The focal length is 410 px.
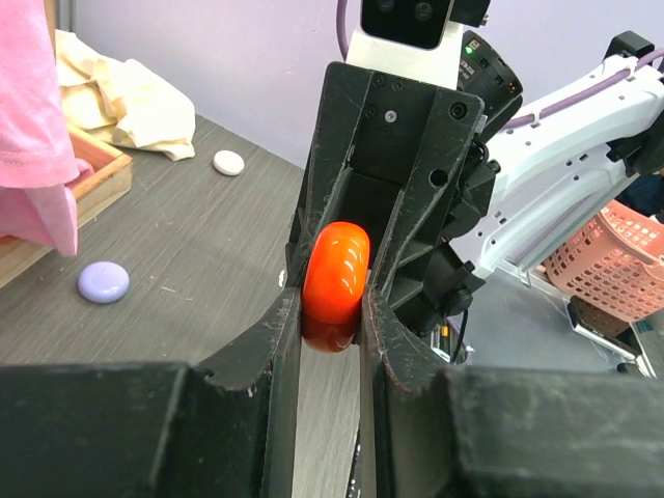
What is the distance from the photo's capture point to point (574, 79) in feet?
2.084

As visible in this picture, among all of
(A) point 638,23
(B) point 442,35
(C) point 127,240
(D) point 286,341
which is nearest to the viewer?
(D) point 286,341

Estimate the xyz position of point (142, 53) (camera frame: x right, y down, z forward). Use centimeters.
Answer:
(-35.6, -37.0, 75.5)

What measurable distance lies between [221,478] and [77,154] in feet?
1.935

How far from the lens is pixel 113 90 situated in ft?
1.822

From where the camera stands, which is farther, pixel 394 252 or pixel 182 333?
pixel 182 333

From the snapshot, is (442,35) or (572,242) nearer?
(442,35)

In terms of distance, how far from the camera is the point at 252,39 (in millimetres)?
700

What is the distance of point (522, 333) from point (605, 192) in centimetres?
26.8

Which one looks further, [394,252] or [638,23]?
[638,23]

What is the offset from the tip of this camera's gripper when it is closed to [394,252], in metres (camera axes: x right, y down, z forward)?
(0.028, -0.016, 0.016)

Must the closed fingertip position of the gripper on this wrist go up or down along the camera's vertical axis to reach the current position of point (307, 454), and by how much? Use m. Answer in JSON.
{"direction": "down", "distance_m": 0.191}

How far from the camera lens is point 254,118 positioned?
78.8cm

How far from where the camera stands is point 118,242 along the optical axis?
0.491 meters

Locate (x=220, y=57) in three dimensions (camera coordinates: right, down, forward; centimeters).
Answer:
(-20.2, -34.9, 73.0)

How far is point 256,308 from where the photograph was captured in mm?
510

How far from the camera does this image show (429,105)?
0.193 meters

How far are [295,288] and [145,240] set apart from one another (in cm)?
42.8

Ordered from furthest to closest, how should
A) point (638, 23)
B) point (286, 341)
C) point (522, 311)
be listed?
1. point (522, 311)
2. point (638, 23)
3. point (286, 341)

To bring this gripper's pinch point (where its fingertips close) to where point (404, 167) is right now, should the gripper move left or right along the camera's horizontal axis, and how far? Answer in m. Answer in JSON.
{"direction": "right", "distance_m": 0.038}

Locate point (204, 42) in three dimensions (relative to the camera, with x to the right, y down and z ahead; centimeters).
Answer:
(-22.7, -37.1, 71.8)

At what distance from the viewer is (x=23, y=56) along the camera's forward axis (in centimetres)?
18.9

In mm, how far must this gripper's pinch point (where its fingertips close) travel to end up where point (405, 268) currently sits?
73

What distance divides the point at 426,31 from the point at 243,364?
18.1cm

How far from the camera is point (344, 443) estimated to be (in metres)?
0.437

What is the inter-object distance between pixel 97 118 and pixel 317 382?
474mm

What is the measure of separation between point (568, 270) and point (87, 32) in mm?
1048
